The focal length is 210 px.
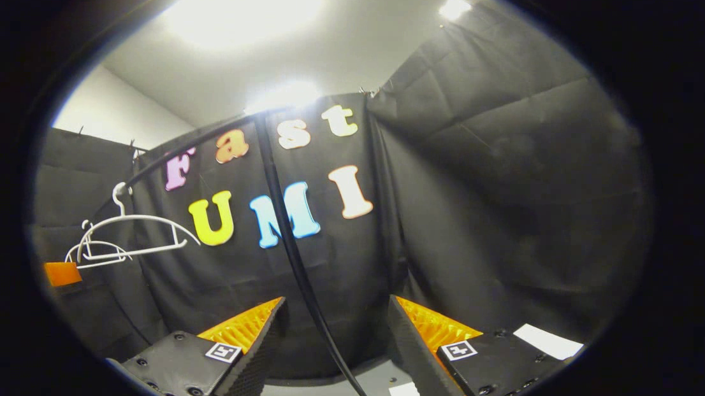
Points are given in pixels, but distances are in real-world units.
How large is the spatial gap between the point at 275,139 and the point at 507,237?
48.43 inches

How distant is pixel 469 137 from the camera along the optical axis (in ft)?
1.805

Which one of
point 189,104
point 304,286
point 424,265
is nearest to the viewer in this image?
point 304,286

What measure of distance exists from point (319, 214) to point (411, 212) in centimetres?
44.8

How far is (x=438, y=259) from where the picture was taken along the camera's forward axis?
0.745 m

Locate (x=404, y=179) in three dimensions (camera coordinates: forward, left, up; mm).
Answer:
(927, -241, 101)

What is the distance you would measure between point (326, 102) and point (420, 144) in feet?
2.352

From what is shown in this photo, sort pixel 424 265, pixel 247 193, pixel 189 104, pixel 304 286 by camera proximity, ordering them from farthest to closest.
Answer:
pixel 189 104 > pixel 247 193 > pixel 424 265 > pixel 304 286

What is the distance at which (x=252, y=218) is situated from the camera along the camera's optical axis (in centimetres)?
97.3

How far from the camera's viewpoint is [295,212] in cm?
99.9

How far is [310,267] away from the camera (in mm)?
944

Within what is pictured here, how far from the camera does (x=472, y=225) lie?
2.082 ft

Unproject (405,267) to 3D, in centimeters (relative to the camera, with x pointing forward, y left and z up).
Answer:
(97.0, -27.6, -40.0)

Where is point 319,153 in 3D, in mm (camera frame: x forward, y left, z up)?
(1083, 175, 276)

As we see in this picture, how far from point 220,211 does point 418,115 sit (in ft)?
3.685

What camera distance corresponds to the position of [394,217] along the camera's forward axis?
978 mm

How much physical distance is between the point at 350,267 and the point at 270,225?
1.549 ft

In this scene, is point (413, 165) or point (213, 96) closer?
point (413, 165)

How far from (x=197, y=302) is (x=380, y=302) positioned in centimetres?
107.3

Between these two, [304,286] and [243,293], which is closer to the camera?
[304,286]

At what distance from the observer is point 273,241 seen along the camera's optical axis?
3.137ft

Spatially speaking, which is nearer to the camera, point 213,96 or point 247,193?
point 247,193

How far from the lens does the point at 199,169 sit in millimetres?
996
